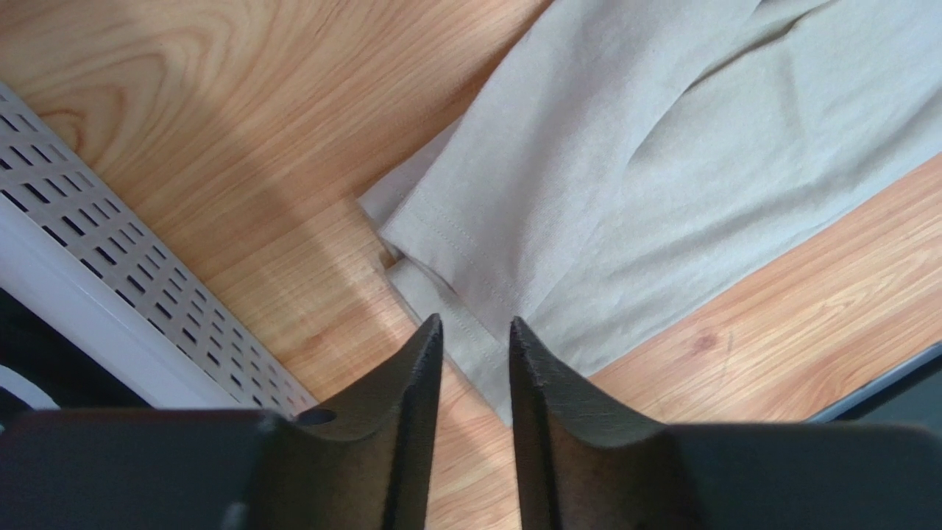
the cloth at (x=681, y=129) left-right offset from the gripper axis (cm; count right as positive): 9.7
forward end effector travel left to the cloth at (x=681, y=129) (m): 0.115
